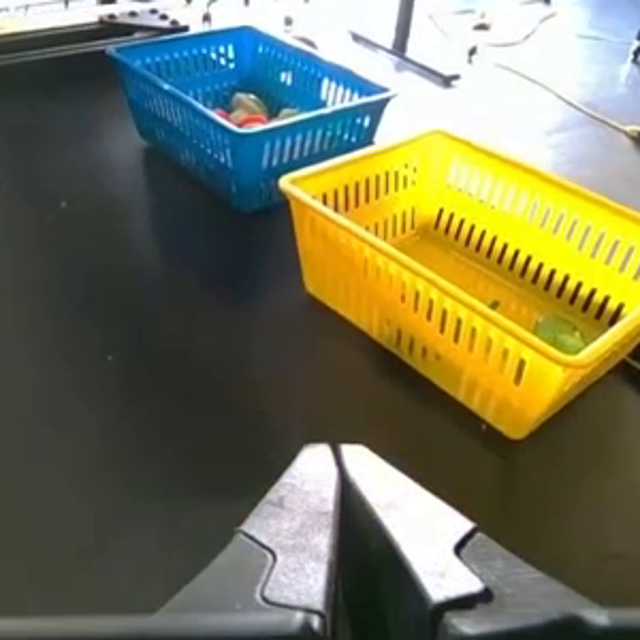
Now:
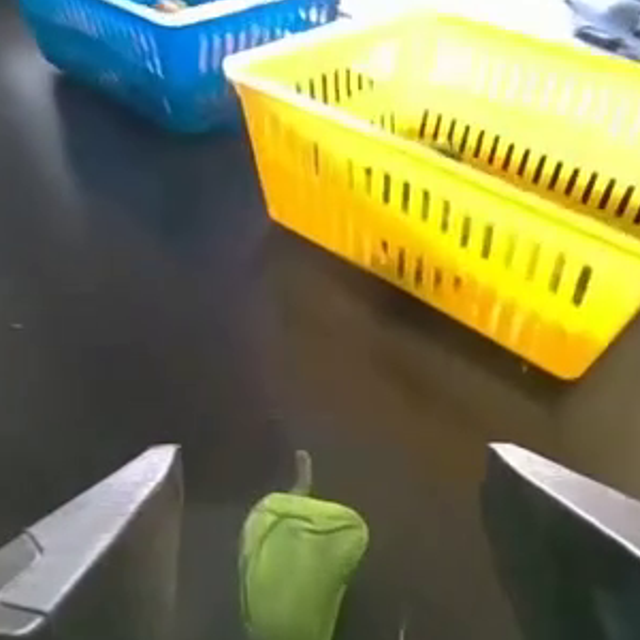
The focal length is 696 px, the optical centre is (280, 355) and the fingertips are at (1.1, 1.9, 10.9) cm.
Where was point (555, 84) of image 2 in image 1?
[540, 203]
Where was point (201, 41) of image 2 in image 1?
[265, 143]
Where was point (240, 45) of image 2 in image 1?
[296, 145]
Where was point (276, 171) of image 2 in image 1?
[311, 257]
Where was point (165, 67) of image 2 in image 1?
[234, 161]
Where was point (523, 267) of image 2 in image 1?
[481, 353]
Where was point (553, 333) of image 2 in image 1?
[503, 404]
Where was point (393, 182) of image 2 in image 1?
[395, 280]
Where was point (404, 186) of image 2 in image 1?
[402, 284]
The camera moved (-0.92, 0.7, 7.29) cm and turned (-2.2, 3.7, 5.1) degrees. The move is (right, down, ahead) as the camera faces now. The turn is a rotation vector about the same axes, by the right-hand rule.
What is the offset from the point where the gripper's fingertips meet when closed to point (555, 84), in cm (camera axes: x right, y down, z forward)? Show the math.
Match in image 1: (540, 203)
Lens distortion: small
Without the rotation = (540, 203) rotated by (2.2, -3.7, -5.1) degrees = (477, 158)
Disparity in x = 477 - 555 = -78 px
Pixels from centre = 477 - 280 = 197 px
Depth = (focal length * move right - pixels from centre * move ahead) / disparity = (696 * (-0.92) - 197 * 7.29) / (-78) = (-640.32 - 1436.13) / (-78) = -2076.45 / (-78) = 26.6 cm
Right of the camera ≈ 10.7 cm
Down from the camera ≈ -10.5 cm
Offset = (right, down, depth) - fingertips = (10.7, -10.5, 26.6) - (1.1, 1.9, 10.9) = (9.6, -12.4, 15.7) cm
Would the fingertips close on that exact spot? no
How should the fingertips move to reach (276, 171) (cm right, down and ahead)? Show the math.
Match in image 1: (311, 257)
Lens distortion: small
Without the rotation = (311, 257) rotated by (2.2, -3.7, -5.1) degrees = (256, 229)
Disparity in y = 229 - 171 = 58 px
Pixels from centre = 229 - 355 = -126 px
Depth = (focal length * move down - pixels from centre * move ahead) / disparity = (696 * 0.7 - (-126) * 7.29) / 58 = (487.2 - (-918.54)) / 58 = 1405.74 / 58 = 24.2 cm
Right of the camera = (x - centre x) * depth / focal length = (276 - 280) * 24.2 / 696 = -0.1 cm
Down from the camera = (y - centre y) * depth / focal length = (171 - 355) * 24.2 / 696 = -6.4 cm
Offset = (right, down, depth) - fingertips = (-0.1, -6.4, 24.2) - (1.1, 1.9, 10.9) = (-1.2, -8.3, 13.3) cm
Would the fingertips close on that exact spot? no
